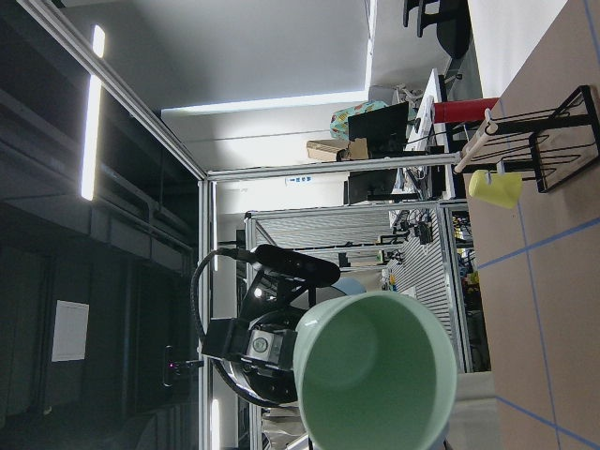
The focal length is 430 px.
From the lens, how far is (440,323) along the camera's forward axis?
0.598 feet

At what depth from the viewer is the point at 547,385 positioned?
841 mm

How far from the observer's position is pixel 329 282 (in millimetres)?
386

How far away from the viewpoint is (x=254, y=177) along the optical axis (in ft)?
4.902

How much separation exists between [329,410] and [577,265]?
720mm

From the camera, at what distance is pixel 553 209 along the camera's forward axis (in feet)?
2.648

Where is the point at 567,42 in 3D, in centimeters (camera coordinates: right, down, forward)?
(45.9, -31.0, 73.8)

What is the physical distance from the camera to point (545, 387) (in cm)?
85.1

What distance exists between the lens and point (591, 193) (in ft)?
2.332

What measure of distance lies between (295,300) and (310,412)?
0.646ft

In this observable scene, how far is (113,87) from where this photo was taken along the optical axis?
3.186 ft

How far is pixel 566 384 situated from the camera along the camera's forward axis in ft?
2.583

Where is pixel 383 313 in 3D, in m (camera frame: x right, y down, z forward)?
(0.040, 0.043, 0.204)

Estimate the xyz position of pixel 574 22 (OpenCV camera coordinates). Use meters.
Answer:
(0.459, -0.338, 0.720)
